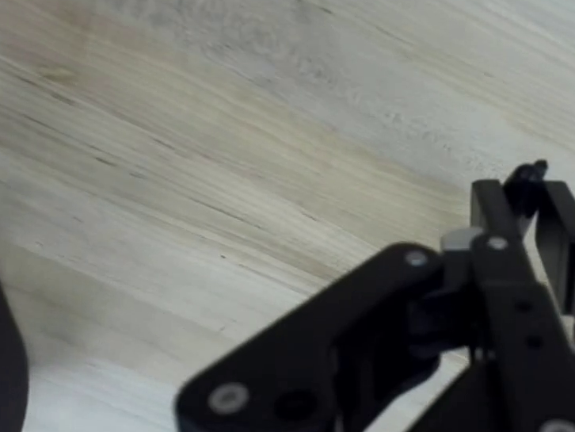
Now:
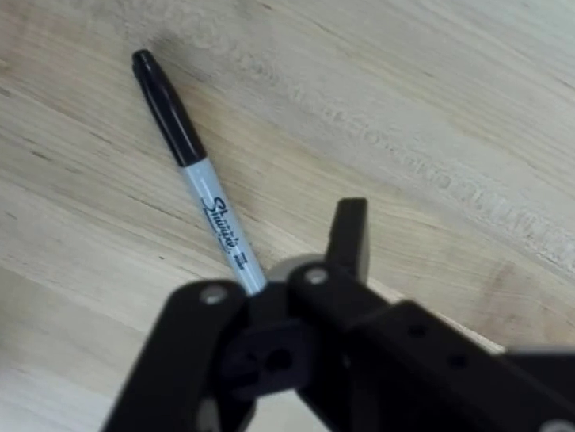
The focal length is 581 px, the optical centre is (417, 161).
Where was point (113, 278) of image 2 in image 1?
[177, 277]
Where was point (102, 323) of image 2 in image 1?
[167, 319]
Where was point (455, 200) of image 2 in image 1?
hidden
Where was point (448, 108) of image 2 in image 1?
[507, 108]
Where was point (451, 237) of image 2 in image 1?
hidden
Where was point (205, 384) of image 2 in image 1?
on the gripper
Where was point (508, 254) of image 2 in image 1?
hidden
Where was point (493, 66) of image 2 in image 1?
[553, 65]
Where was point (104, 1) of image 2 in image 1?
[164, 8]
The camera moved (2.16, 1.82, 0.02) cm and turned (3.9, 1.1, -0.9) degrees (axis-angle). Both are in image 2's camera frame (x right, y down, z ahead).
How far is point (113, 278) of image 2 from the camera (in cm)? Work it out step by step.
Match in image 1: (177, 277)
Lens distortion: small
Without the rotation = (177, 277) rotated by (-3.9, -1.1, 0.9) degrees = (158, 316)
Shift in x = 158 − 113 = 45 px
Pixels from centre = 158 − 417 = -259 px
Depth = (focal length × move right − pixels from centre × move ahead) ÷ shift = (581 × 2.16 − (-259) × 0.02) ÷ 45 = (1254.96 − (-5.18)) ÷ 45 = 1260.14 ÷ 45 = 28.0 cm
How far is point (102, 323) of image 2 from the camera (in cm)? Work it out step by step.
Match in image 1: (167, 319)
Lens distortion: small
Without the rotation = (167, 319) rotated by (-3.9, -1.1, 0.9) degrees = (145, 360)
Shift in x = 145 − 102 = 43 px
Pixels from centre = 145 − 417 = -272 px
Depth = (focal length × move right − pixels from centre × move ahead) ÷ shift = (581 × 2.16 − (-272) × 0.02) ÷ 43 = (1254.96 − (-5.44)) ÷ 43 = 1260.4 ÷ 43 = 29.3 cm
